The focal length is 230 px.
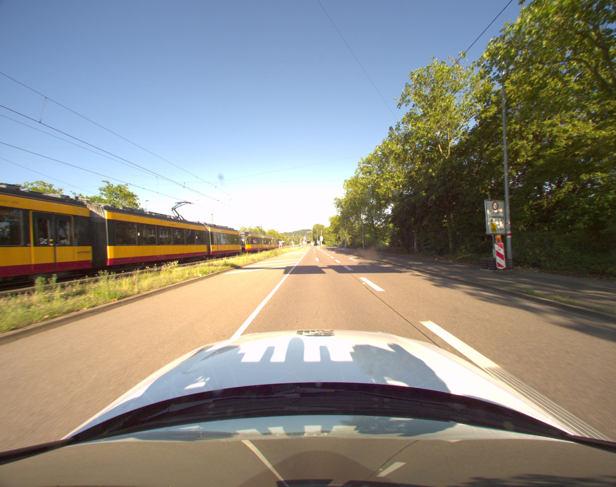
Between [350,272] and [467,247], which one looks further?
[467,247]

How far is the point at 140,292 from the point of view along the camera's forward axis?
21.3 feet

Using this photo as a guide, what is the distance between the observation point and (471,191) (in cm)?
1333

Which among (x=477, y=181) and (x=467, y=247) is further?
(x=467, y=247)

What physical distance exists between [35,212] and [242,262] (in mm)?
9643

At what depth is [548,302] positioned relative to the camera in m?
5.64

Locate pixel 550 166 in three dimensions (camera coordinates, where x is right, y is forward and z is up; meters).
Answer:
(10.16, 9.82, 3.20)

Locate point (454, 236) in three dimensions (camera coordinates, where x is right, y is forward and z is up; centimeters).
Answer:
(998, 1623, 40)

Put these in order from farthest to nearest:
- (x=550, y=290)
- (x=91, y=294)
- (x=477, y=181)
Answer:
(x=477, y=181), (x=550, y=290), (x=91, y=294)

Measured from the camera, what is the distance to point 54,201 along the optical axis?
9693 mm

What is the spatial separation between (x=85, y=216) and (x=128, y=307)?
29.3 ft

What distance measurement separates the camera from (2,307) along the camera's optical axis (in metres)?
4.76

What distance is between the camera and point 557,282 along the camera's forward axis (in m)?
7.43

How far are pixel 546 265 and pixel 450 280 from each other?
3.93m

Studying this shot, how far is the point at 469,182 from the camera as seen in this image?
46.9 ft

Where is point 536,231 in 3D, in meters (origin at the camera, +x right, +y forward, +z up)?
(10.81, 11.09, 0.53)

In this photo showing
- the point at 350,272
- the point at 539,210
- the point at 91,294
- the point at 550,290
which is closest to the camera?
the point at 91,294

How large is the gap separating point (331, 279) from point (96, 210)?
39.7ft

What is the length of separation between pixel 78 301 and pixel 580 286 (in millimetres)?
13143

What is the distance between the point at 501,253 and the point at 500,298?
676cm

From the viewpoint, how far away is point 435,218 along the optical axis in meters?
15.4

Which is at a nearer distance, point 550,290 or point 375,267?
point 550,290

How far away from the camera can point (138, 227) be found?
1429 cm
